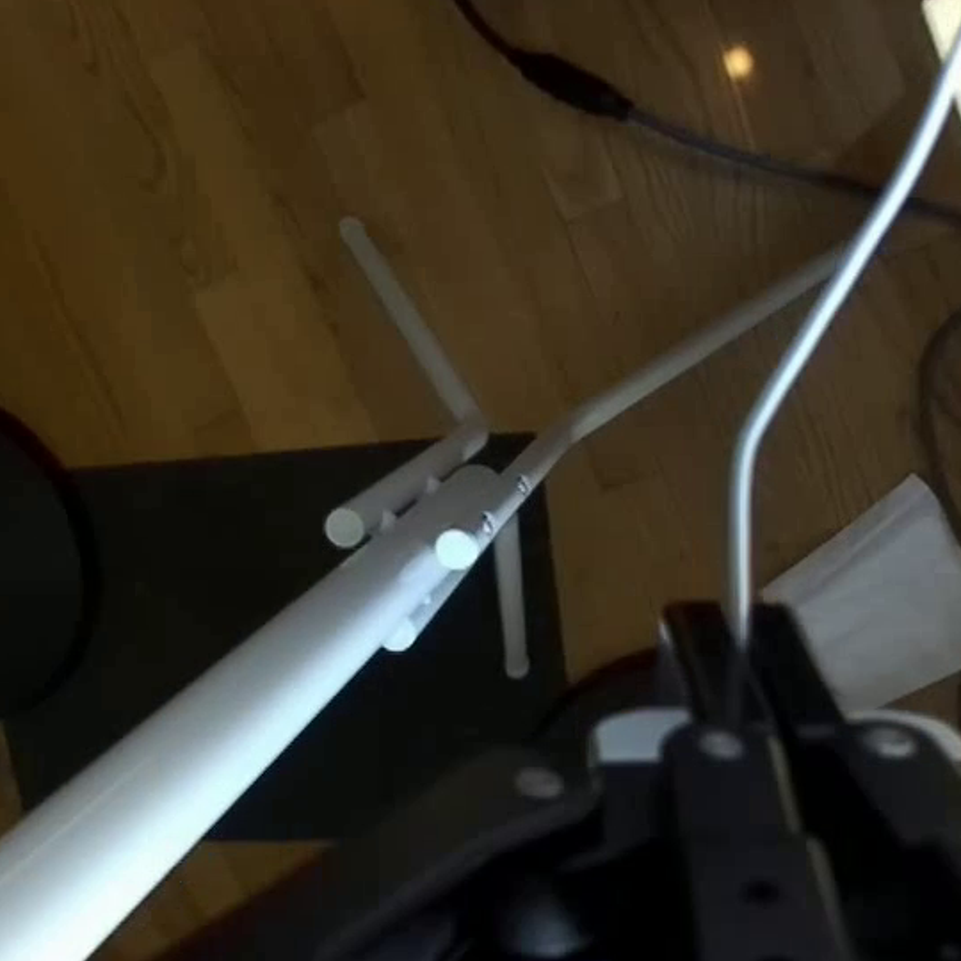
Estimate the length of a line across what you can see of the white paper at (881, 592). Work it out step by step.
Physical size ≈ 15.8 cm
Edge pixels: (839, 532), (941, 678)
Size in pixels = √((941 - 839)² + (678 - 532)²) = 178 px
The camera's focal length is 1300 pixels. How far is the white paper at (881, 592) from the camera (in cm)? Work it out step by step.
Depth = focal length × physical size / size in pixels = 1300 × 15.8 / 178 = 115.4 cm
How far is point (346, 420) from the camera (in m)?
1.17
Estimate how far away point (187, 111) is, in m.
1.12
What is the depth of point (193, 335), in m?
1.18
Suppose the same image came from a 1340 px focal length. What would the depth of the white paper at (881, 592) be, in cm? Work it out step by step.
Depth = focal length × physical size / size in pixels = 1340 × 15.8 / 178 = 118.9 cm
